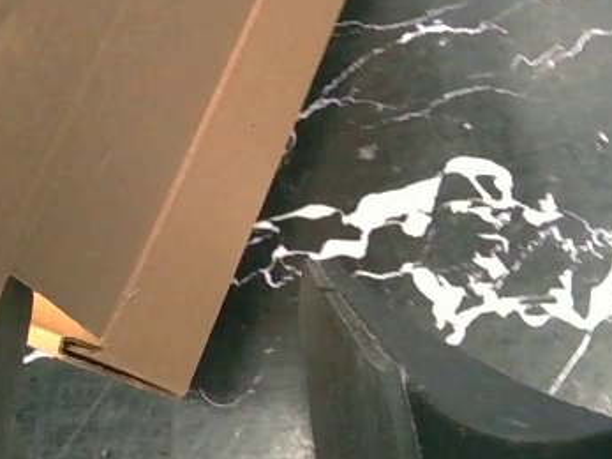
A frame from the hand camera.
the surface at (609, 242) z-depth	8.9 in.
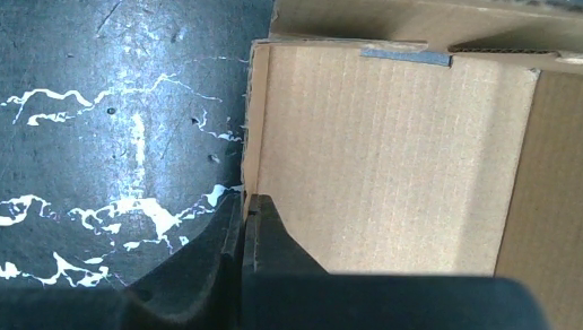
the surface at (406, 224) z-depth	6.6 in.
